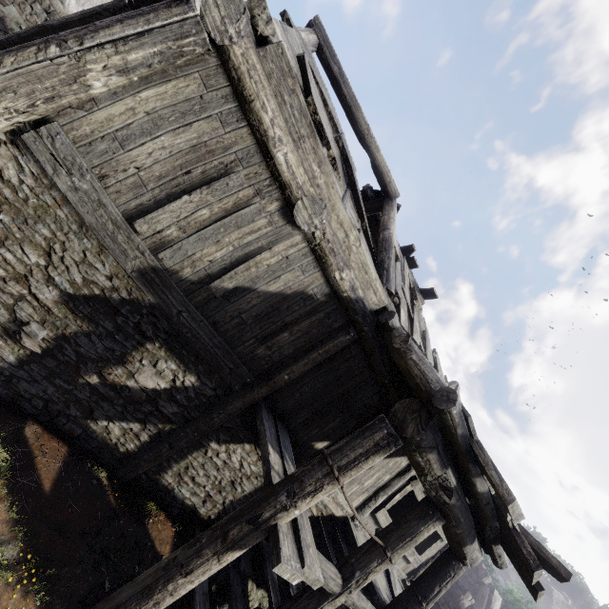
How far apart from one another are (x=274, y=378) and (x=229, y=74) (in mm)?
4573

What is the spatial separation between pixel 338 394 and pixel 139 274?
422 cm

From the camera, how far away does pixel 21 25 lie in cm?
1324

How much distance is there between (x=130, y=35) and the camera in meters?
3.21

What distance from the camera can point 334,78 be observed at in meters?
8.19

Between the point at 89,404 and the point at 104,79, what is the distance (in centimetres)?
436

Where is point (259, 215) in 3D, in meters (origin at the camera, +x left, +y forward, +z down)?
(0.67, 4.51, -1.32)

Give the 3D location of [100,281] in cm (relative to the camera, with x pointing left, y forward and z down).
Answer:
(275, 410, -31)

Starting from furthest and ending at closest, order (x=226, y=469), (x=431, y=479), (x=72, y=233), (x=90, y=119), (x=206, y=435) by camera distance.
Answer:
(x=226, y=469), (x=206, y=435), (x=431, y=479), (x=72, y=233), (x=90, y=119)

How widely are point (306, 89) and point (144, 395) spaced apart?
17.2ft

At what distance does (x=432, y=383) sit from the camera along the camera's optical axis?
4098 millimetres

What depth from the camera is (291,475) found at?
3.84 meters

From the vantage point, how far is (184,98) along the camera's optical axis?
3779 millimetres

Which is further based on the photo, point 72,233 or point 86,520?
point 86,520

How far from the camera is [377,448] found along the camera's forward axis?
12.4 ft

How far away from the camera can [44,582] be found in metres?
3.45

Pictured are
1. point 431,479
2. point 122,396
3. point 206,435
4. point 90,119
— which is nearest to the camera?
point 90,119

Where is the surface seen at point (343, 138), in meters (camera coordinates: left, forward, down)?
(-0.69, 5.44, -2.97)

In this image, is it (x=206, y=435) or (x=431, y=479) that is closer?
(x=431, y=479)

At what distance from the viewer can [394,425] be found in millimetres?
4035

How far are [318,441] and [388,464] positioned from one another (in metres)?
2.42

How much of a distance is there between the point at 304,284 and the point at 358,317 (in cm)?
119

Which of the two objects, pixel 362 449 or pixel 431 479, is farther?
pixel 431 479
